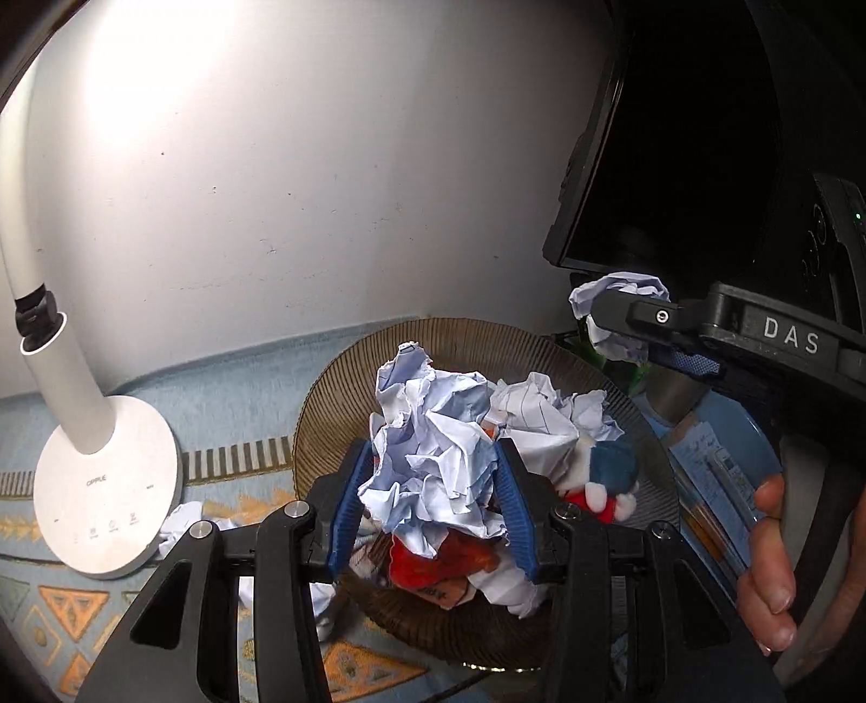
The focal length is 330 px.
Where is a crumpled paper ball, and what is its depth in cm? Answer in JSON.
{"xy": [433, 460], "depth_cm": 10.4}
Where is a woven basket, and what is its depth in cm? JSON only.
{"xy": [346, 378], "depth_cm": 22.3}
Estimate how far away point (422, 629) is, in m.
0.12
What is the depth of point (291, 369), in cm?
28.5
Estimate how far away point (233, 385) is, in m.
0.26
